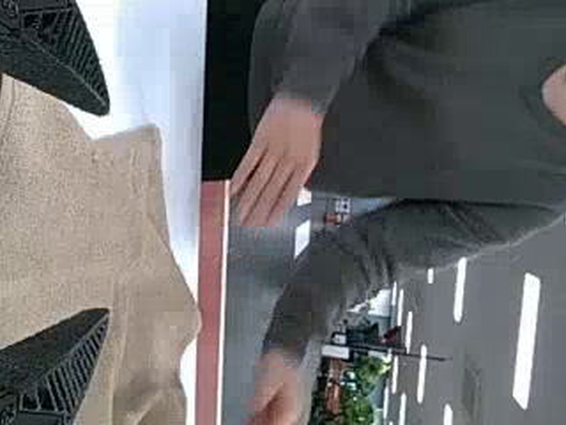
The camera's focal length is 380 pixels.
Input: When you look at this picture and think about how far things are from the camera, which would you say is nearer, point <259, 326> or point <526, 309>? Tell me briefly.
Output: I'd say point <526, 309>.
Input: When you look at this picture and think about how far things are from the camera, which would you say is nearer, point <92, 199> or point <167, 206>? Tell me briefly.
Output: I'd say point <92, 199>.
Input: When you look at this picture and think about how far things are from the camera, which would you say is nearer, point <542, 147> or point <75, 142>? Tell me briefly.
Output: I'd say point <75, 142>.
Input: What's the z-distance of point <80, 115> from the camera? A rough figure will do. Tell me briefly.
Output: It's roughly 318 millimeters from the lens.
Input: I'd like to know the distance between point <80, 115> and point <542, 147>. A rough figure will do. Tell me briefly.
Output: It comes to 690 millimeters.
